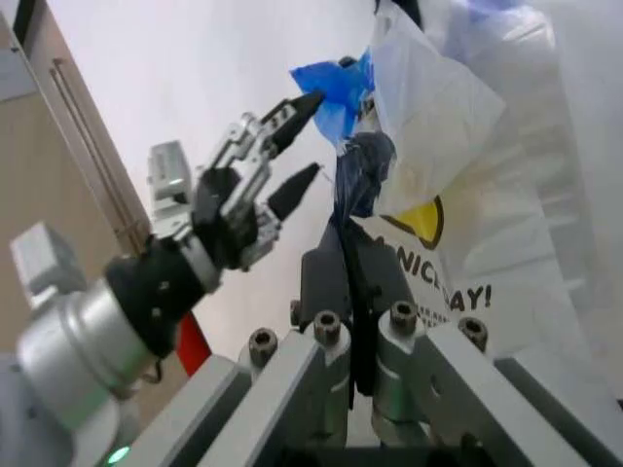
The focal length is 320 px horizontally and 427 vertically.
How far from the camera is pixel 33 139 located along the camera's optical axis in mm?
1764

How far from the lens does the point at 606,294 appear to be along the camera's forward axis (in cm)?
38.3

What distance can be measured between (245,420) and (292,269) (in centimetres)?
58.1

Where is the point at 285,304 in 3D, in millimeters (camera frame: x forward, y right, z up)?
(682, -49, -110)

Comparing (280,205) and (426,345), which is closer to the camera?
(426,345)

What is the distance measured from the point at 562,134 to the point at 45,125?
2.370 m

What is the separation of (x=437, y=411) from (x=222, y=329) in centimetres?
83.1

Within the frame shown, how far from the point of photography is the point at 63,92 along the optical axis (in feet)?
7.285

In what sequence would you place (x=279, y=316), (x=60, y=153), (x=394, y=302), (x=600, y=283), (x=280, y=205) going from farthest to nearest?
(x=60, y=153)
(x=279, y=316)
(x=600, y=283)
(x=280, y=205)
(x=394, y=302)

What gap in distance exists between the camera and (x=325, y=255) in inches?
4.78

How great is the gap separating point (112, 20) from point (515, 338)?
2.862 feet

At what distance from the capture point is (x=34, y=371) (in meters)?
0.187

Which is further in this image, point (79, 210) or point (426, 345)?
point (79, 210)

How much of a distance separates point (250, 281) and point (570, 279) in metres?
0.567

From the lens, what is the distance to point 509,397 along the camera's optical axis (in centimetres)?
6.1

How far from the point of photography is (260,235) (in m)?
0.259

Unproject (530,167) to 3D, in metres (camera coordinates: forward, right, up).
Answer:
(0.367, 0.258, 0.059)

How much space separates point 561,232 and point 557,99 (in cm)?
11.9

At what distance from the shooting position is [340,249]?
0.126m

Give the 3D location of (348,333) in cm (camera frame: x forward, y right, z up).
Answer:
(9.1, 1.2, -2.1)

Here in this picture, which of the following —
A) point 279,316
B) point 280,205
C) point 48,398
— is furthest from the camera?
point 279,316

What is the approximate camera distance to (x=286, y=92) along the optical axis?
1.708 feet

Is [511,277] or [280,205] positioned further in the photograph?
[511,277]
